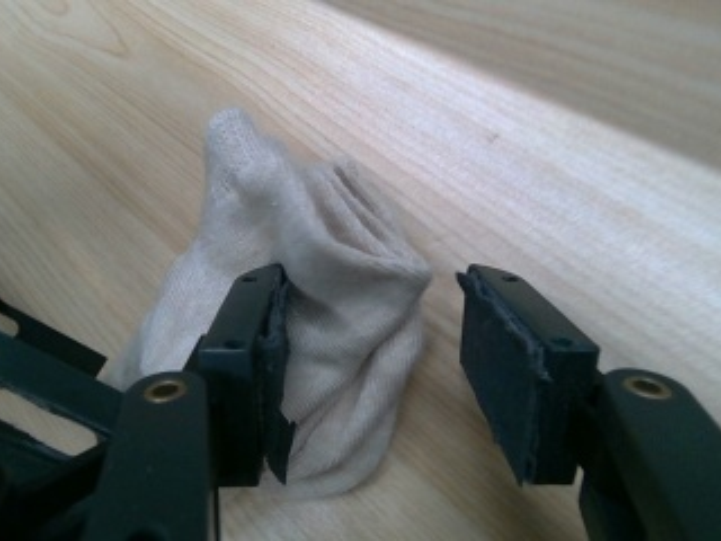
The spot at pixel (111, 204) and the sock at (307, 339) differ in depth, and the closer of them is the sock at (307, 339).
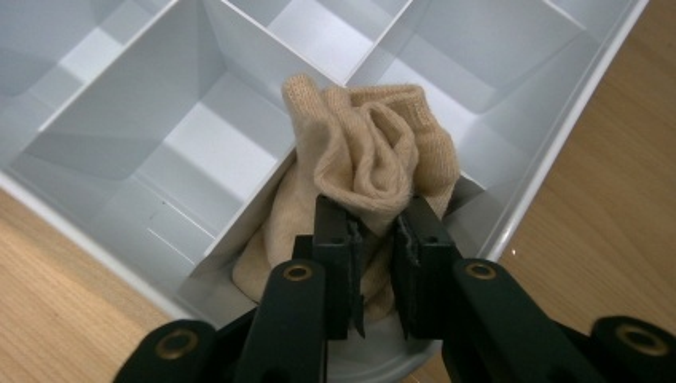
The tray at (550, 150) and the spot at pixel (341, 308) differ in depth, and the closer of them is the spot at pixel (341, 308).
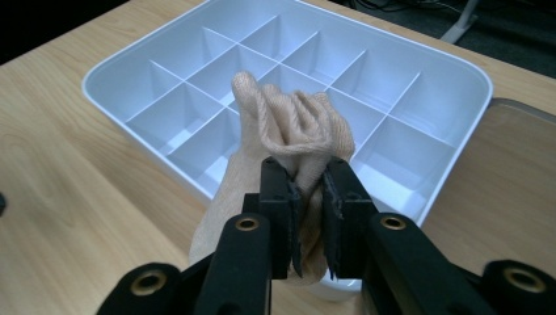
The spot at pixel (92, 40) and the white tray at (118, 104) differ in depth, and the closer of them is the white tray at (118, 104).
